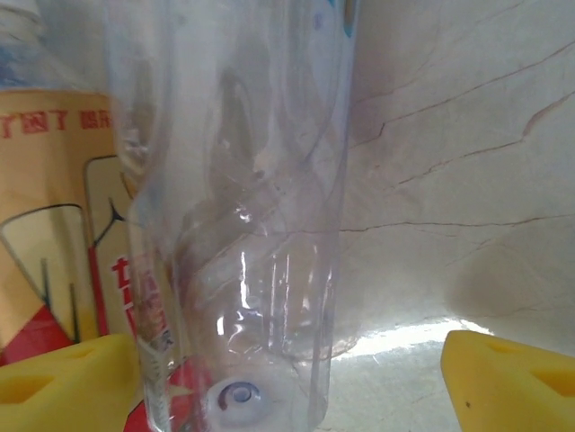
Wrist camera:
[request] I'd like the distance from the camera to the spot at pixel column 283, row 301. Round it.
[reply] 13 cm.
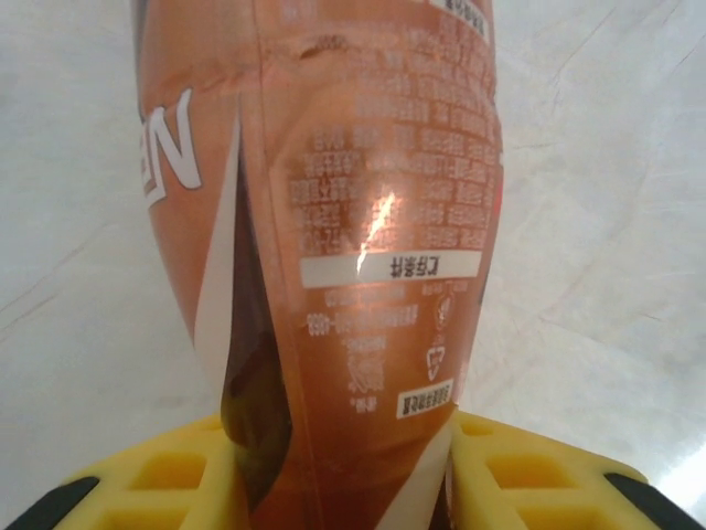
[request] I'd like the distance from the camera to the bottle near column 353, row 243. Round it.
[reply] 6 cm.
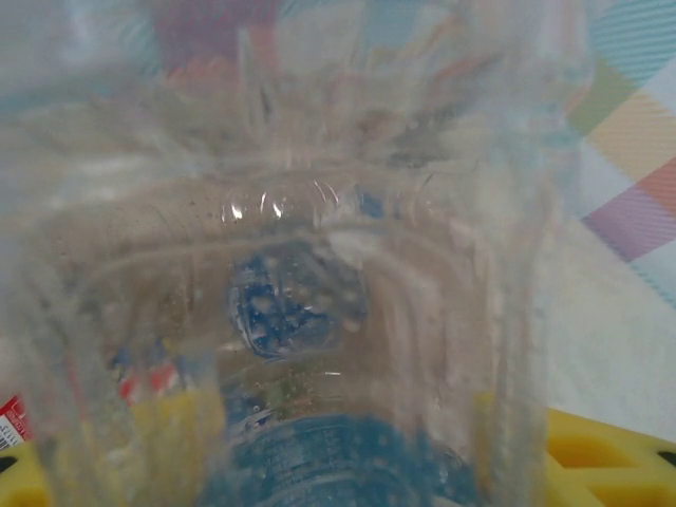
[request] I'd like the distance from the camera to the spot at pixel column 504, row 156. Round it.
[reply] 66 cm.
